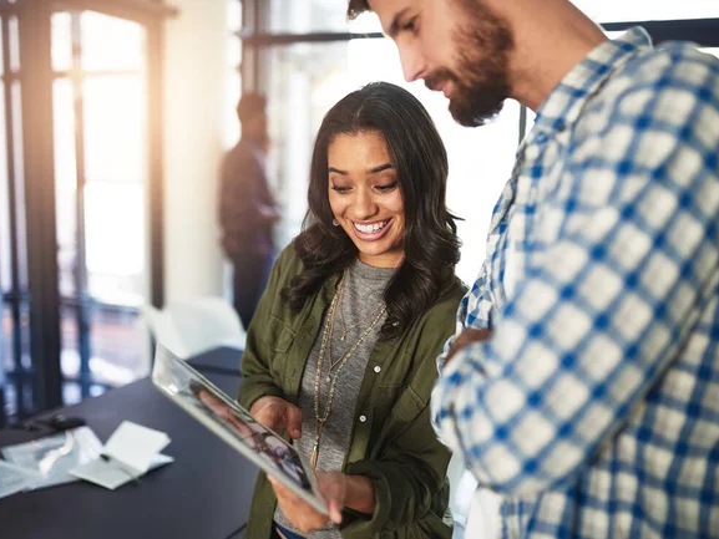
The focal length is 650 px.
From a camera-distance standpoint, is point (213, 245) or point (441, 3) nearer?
point (441, 3)

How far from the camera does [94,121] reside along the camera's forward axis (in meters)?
4.07

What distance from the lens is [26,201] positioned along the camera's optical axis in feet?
11.8

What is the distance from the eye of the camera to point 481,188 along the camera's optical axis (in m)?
3.87

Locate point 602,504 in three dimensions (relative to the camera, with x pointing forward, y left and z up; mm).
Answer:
(729, -273, -265)

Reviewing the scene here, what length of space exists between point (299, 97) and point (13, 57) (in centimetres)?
187

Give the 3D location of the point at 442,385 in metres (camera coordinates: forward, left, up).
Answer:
(0.74, -0.10, -0.13)

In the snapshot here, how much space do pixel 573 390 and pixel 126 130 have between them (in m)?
4.26

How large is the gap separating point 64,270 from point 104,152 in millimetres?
802

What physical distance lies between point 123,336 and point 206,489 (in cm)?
331

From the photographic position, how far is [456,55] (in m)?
0.85

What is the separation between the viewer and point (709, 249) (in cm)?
65

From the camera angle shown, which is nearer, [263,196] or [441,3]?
[441,3]

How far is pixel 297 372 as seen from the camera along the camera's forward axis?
141 centimetres

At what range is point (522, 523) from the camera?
2.58 feet

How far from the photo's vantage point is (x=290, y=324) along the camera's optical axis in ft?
4.80

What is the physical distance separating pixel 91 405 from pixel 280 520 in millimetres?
1039

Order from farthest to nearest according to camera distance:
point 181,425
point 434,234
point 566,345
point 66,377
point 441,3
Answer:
point 66,377
point 181,425
point 434,234
point 441,3
point 566,345

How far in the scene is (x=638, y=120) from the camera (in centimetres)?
65

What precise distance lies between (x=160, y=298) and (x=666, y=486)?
4290 mm

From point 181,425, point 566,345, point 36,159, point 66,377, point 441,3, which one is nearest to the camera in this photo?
point 566,345

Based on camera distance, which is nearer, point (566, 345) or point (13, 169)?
point (566, 345)

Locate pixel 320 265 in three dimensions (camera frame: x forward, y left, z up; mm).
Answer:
(1484, 89, 9)
